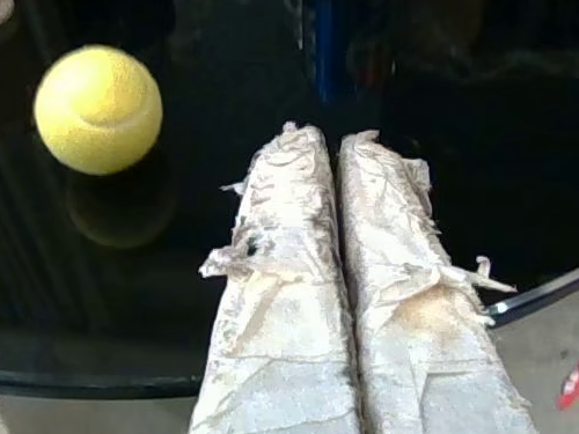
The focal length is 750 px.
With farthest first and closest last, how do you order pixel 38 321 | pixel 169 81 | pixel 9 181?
pixel 169 81 → pixel 9 181 → pixel 38 321

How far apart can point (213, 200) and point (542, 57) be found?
0.754 ft

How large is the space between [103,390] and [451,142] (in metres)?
0.23

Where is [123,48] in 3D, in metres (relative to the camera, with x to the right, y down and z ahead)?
(-0.110, -0.111, 0.485)

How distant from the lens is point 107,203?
1.301ft

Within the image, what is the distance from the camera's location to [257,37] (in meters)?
0.49

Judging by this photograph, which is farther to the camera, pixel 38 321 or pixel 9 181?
pixel 9 181

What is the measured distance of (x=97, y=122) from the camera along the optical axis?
0.37 meters

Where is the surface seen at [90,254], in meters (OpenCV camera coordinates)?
(-0.101, 0.019, 0.374)

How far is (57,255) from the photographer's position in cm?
37.3

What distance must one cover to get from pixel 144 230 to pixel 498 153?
19.7 centimetres

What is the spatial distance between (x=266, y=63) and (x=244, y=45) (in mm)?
23

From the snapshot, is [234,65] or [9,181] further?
[234,65]

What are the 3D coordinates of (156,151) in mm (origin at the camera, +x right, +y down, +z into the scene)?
(-76, -38, 422)

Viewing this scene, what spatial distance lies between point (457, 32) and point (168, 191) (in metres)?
0.22

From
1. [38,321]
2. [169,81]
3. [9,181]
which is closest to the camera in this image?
[38,321]

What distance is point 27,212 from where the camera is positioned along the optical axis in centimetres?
39.3

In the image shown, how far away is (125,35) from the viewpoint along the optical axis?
49.4 cm

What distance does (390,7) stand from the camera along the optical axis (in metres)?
0.51

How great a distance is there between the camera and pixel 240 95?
451mm

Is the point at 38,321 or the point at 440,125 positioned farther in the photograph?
the point at 440,125

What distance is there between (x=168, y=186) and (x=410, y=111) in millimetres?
148

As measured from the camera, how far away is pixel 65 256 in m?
0.37
